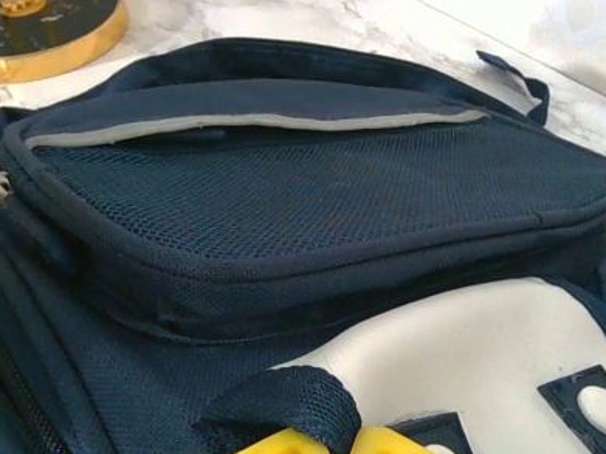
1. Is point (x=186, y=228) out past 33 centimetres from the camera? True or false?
false
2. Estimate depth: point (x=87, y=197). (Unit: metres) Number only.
0.151
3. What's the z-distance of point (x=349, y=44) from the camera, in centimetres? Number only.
48.7
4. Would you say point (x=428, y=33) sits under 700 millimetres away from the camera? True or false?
true
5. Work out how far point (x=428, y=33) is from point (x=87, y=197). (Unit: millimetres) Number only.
410
